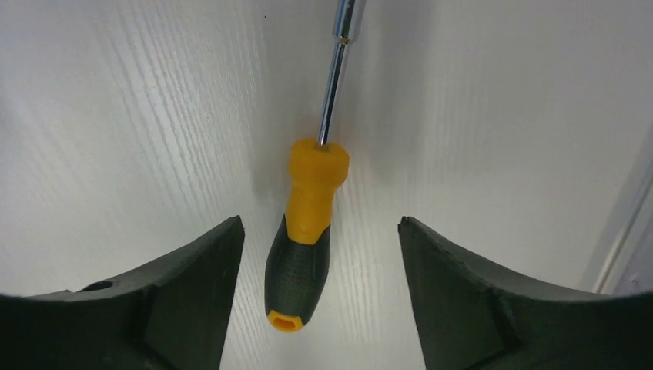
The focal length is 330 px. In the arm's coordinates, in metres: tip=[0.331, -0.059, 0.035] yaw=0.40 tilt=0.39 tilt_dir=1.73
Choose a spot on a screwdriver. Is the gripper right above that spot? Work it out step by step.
Screwdriver: pixel (318, 163)
Going straight down, the gripper lands at: (320, 221)
Offset right in the image ~ 0.000 m
Offset up in the image ~ 0.027 m
Image right, in the arm's axes = (cos(yaw), sin(yaw)) = (cos(0.40), sin(0.40)) = (0.921, 0.389)
Image up, in the arm's axes = (-sin(yaw), cos(yaw)) = (-0.389, 0.921)
Move = offset right * image right + offset up * image up = 0.000 * (0.921, 0.389) + 0.027 * (-0.389, 0.921) = (-0.011, 0.025) m
Goal = tip + move = (0.331, -0.059) + (-0.011, 0.025) = (0.320, -0.034) m
Length of the move = sqrt((-0.011)**2 + 0.025**2) = 0.027 m
Lined up (within 0.02 m)? 0.027 >= 0.02, so no
